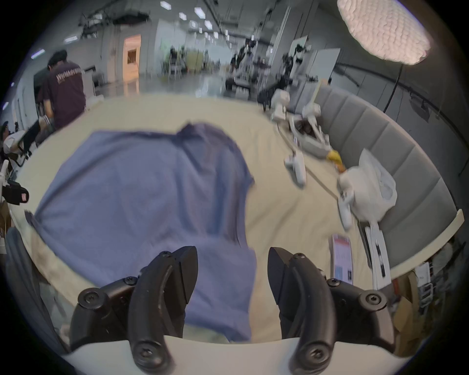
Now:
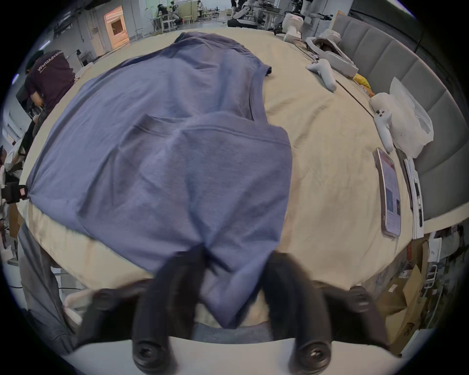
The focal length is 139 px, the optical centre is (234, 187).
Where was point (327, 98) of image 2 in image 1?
[296, 199]
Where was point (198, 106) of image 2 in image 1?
[201, 222]
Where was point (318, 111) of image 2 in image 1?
[284, 218]
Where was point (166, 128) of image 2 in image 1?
[182, 239]
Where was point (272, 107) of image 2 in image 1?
[252, 221]
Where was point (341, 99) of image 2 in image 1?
[308, 193]
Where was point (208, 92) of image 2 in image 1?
[208, 208]
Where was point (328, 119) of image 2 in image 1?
[292, 223]
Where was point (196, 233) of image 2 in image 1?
[204, 305]
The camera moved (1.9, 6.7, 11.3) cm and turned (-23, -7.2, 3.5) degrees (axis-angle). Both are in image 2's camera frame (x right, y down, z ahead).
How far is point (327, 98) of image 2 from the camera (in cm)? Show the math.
Match in image 1: (296, 199)
Lens distortion: too large to triangulate
Depth by eye ≈ 20.2 cm
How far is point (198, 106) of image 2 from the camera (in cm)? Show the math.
Match in image 1: (201, 222)
Lens distortion: too large to triangulate
Depth by eye ≈ 15.5 cm
